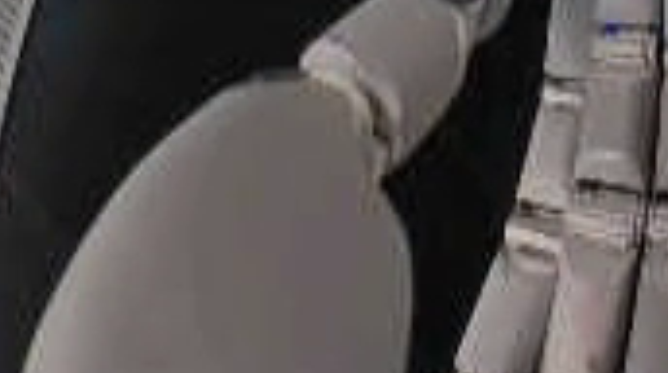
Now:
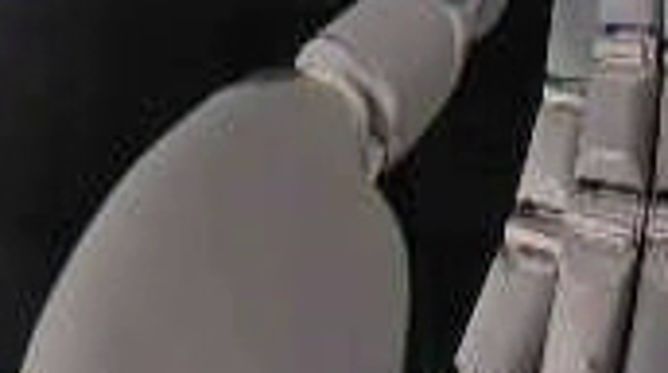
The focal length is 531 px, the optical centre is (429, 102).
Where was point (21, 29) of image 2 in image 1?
[93, 49]
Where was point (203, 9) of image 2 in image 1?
[280, 32]
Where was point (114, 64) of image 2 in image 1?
[189, 85]
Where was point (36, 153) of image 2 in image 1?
[110, 171]
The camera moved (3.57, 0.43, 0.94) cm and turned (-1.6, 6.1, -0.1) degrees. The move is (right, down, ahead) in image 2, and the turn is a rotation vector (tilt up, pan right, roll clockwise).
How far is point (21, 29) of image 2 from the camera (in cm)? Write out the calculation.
Match in image 1: (93, 49)
Lens distortion: too large to triangulate
Estimated depth ≈ 115.5 cm
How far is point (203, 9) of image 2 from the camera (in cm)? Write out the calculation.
Match in image 1: (280, 32)
Lens distortion: too large to triangulate
Estimated depth ≈ 94.1 cm
